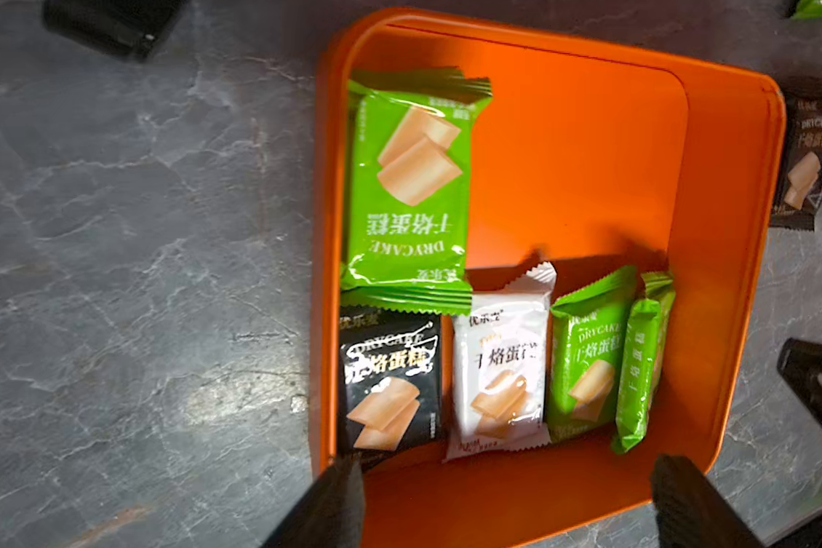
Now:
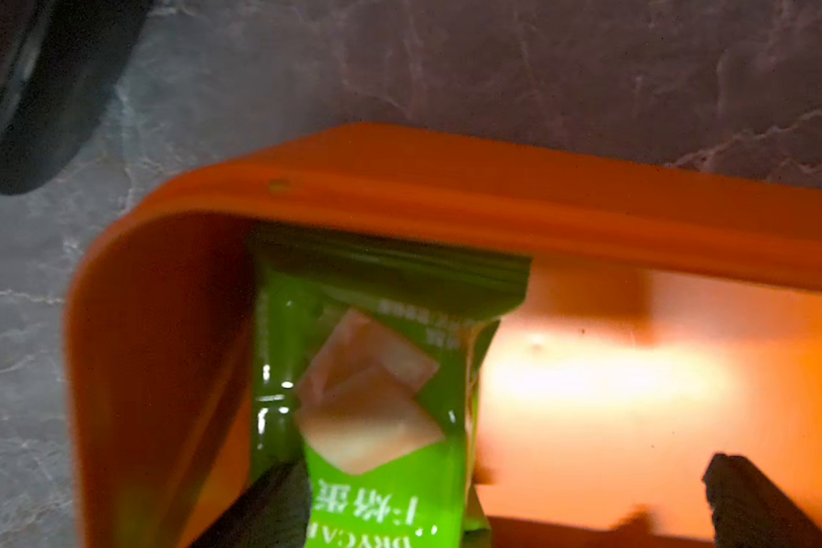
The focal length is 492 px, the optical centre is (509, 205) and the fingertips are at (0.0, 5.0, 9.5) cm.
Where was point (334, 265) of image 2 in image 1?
[402, 83]
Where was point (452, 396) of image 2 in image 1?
[465, 150]
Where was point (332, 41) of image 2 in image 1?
out of view
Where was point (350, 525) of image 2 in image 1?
[410, 239]
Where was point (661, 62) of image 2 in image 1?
out of view
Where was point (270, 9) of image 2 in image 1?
out of view
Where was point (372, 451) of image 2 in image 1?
[423, 189]
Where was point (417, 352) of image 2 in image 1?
[448, 125]
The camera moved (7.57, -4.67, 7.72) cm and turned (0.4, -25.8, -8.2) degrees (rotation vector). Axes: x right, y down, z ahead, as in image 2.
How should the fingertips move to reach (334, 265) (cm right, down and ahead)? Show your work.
Match in image 1: (402, 83)
Lens distortion: small
Corrected for the turn = (402, 83) rotated by (-0.4, 25.8, 8.2) degrees = (645, 87)
Parallax in x = 645 − 334 = 311 px
Pixels from centre = 645 − 509 = 136 px
Depth = (focal length × move right − pixels from centre × move ahead) / parallax = (492 × 7.57 − 136 × 7.72) / 311 = (3724.44 − 1049.92) / 311 = 2674.52 / 311 = 8.6 cm
Right of the camera = (x − centre x) × depth / focal length = (334 − 509) × 8.6 / 492 = -3.1 cm
Down from the camera = (y − centre y) × depth / focal length = (265 − 205) × 8.6 / 492 = 1.0 cm
Offset = (right, down, depth) − fingertips = (-3.1, 1.0, 8.6) − (0.0, 5.0, 9.5) = (-3.1, -4.0, -0.9) cm
Between the fingers? no
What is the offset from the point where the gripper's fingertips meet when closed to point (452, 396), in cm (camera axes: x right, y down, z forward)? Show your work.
Match in image 1: (465, 150)
Lens distortion: small
Corrected for the turn = (465, 150) rotated by (-0.4, 25.8, 8.2) degrees = (703, 161)
Parallax in x = 703 − 452 = 251 px
Pixels from centre = 703 − 509 = 194 px
Depth = (focal length × move right − pixels from centre × move ahead) / parallax = (492 × 7.57 − 194 × 7.72) / 251 = (3724.44 − 1497.68) / 251 = 2226.76 / 251 = 8.9 cm
Right of the camera ≈ -1.0 cm
Down from the camera ≈ 3.2 cm
Offset = (right, down, depth) − fingertips = (-1.0, 3.2, 8.9) − (0.0, 5.0, 9.5) = (-1.0, -1.8, -0.6) cm
Between the fingers? no
